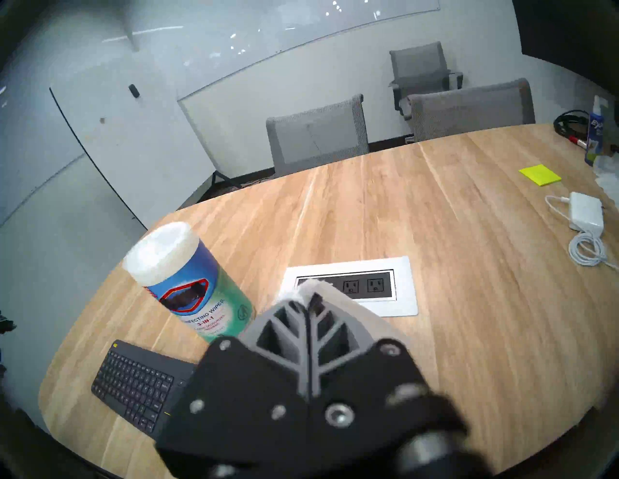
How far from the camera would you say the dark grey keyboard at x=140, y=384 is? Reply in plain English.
Depth: 14 inches.
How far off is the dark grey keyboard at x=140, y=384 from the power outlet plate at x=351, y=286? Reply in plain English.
About 17 inches, straight-line.
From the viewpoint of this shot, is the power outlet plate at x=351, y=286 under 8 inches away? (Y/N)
N
